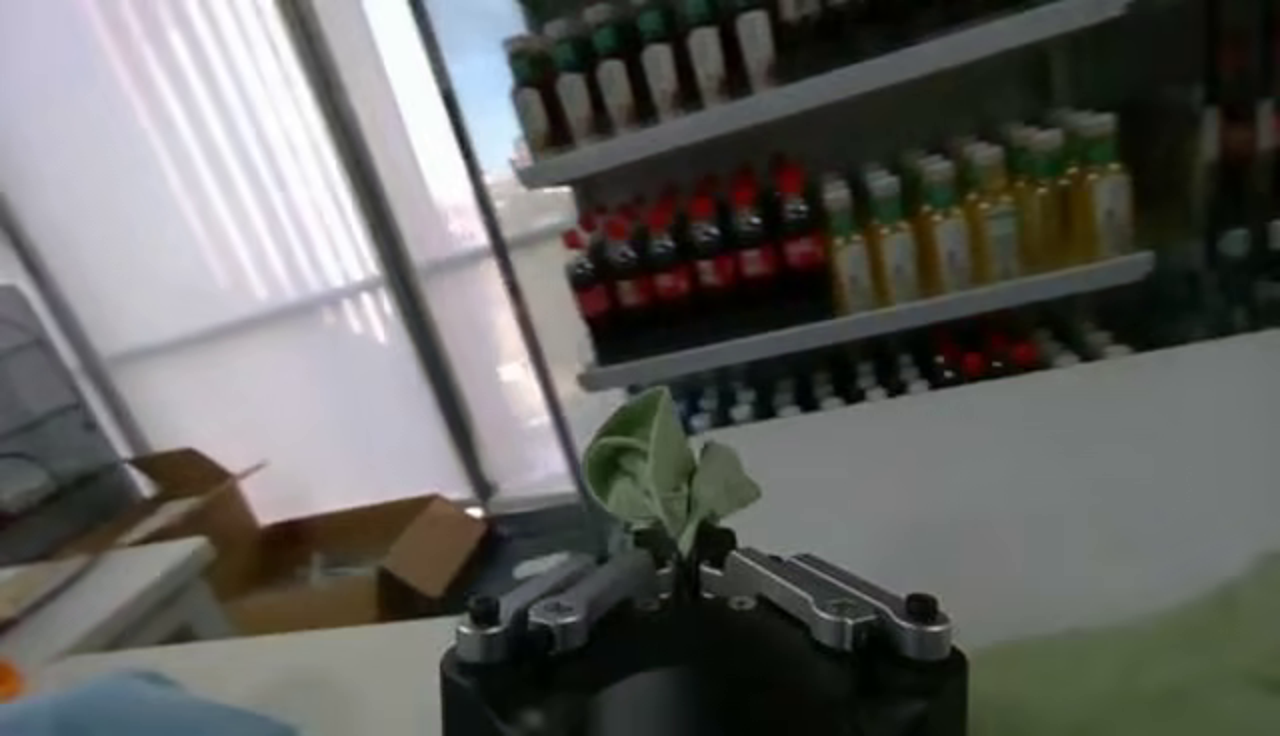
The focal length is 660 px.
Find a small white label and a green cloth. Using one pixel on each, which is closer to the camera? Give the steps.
Small white label: pixel (655, 57), depth ≈ 98.7 cm
Green cloth: pixel (1175, 673), depth ≈ 29.4 cm
Compare the depths: 29.4 < 98.7
Closer: green cloth
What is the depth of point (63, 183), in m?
2.042
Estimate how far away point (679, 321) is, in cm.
112.0
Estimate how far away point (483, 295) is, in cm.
191.8
